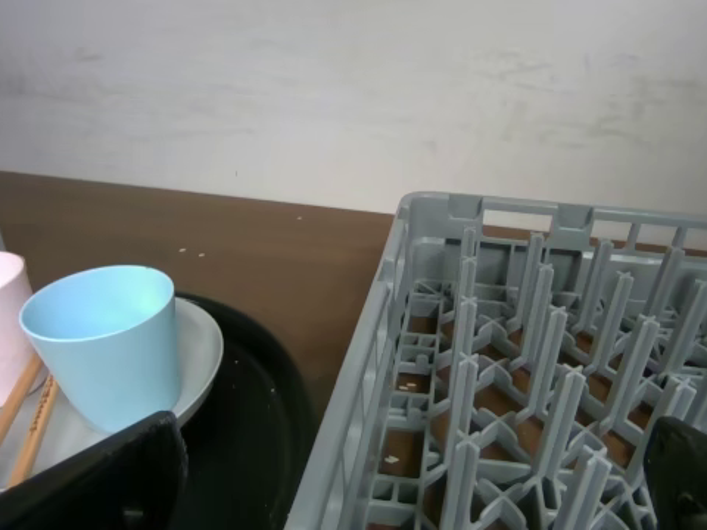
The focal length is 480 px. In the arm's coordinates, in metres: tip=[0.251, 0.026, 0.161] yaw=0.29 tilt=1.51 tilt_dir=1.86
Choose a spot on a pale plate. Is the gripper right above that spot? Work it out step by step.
Pale plate: at (69, 436)
Spot straight below the gripper: below the picture
Error right in the picture ≈ -0.204 m
Error up in the picture ≈ 0.140 m
Picture right, in the arm's axes = (cos(yaw), sin(yaw)) = (cos(0.29), sin(0.29)) = (0.958, 0.286)
Picture up, in the arm's axes = (-sin(yaw), cos(yaw)) = (-0.286, 0.958)
Move = error right * picture right + error up * picture up = -0.204 * (0.958, 0.286) + 0.140 * (-0.286, 0.958) = (-0.235, 0.076) m
New position = tip + move = (0.251, 0.026) + (-0.235, 0.076) = (0.016, 0.102) m
Distance to move = sqrt((-0.235)^2 + 0.076^2) = 0.247 m
Lined up (within 0.02 m)? 0.247 >= 0.02, so no
